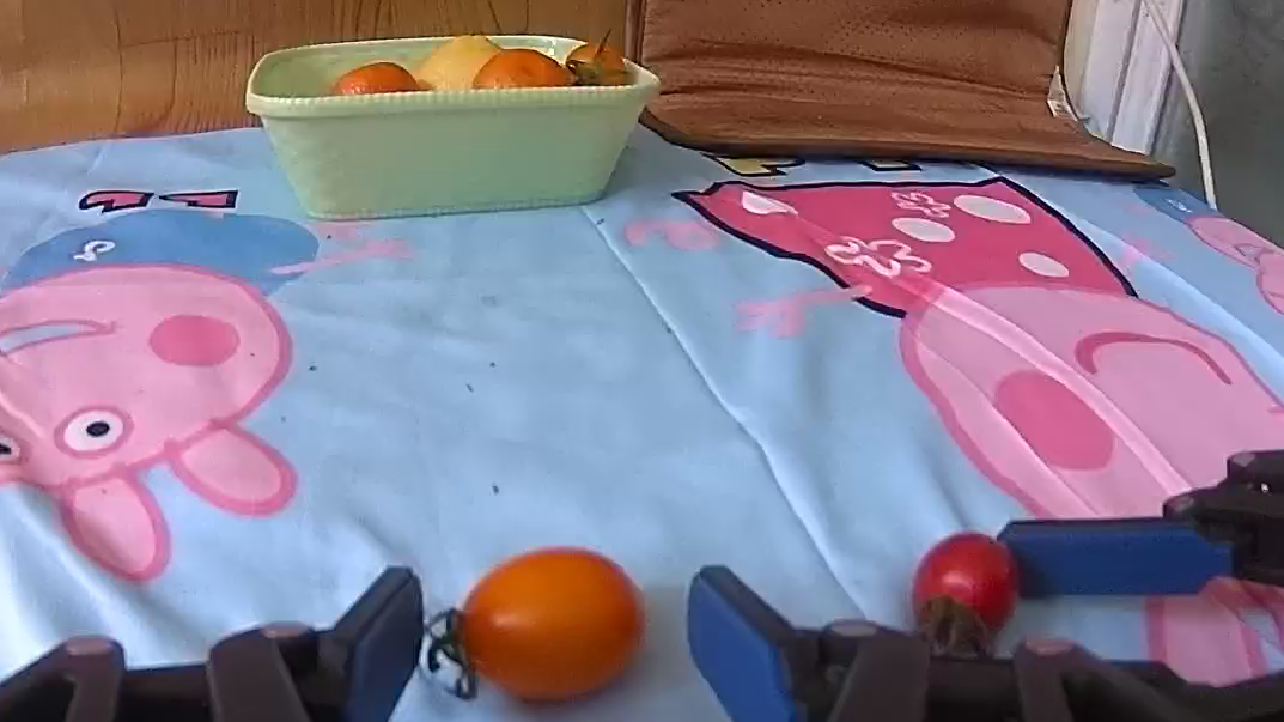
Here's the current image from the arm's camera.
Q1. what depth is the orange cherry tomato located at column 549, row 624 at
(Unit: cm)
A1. Around 14.8 centimeters.

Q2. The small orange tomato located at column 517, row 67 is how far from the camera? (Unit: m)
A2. Around 0.342 meters.

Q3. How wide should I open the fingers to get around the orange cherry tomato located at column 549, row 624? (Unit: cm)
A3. Around 3.4 centimeters.

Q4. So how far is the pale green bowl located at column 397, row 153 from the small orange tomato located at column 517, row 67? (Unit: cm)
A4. Around 5.9 centimeters.

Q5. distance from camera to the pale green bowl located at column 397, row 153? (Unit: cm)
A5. Around 33.4 centimeters.

